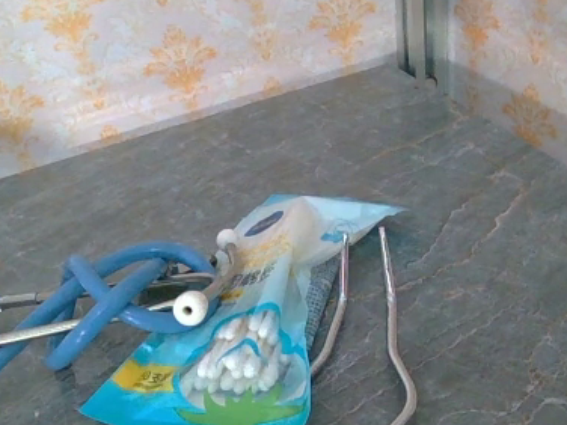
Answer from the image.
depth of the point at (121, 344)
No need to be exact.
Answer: I'd estimate 27 centimeters.
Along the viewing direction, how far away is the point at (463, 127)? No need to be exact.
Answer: I'd say 39 centimeters.
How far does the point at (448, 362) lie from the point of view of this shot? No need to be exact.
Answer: Somewhere near 23 centimeters.
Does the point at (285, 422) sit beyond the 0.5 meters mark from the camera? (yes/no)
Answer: no
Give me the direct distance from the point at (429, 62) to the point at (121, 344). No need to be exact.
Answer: About 38 centimeters.
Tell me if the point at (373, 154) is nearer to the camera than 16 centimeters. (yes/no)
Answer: no
